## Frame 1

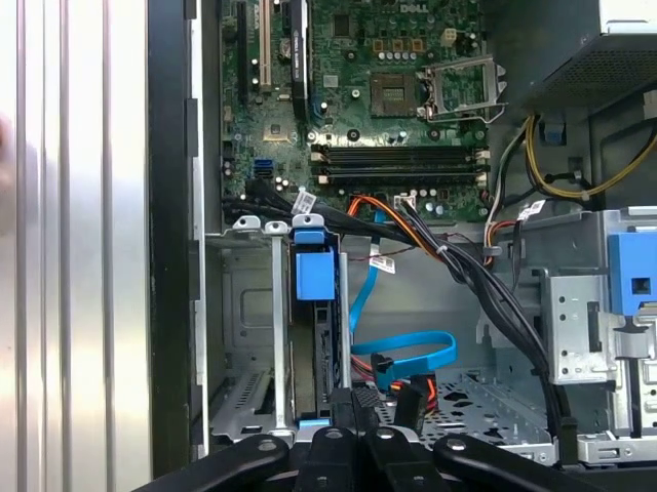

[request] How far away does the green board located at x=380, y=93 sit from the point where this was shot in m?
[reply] 0.375
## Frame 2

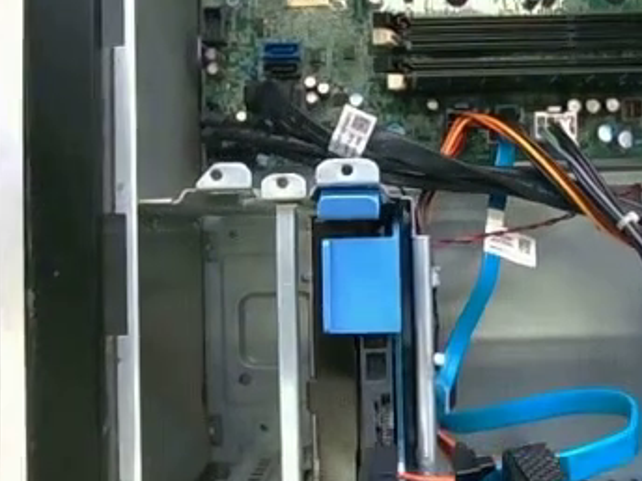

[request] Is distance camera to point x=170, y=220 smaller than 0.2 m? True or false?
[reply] False
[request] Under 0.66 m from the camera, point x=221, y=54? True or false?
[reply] True
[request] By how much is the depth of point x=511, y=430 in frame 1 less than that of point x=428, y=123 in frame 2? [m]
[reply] 0.077
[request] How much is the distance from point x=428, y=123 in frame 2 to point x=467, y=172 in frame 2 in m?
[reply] 0.065
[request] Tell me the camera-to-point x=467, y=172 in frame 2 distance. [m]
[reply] 0.278
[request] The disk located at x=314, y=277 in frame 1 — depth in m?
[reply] 0.227
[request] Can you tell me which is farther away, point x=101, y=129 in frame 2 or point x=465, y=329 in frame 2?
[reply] point x=465, y=329 in frame 2
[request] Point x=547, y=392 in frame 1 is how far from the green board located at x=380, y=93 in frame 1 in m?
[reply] 0.279
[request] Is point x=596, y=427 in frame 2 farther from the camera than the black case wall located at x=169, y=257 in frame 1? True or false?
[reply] True
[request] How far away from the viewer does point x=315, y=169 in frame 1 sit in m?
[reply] 0.352
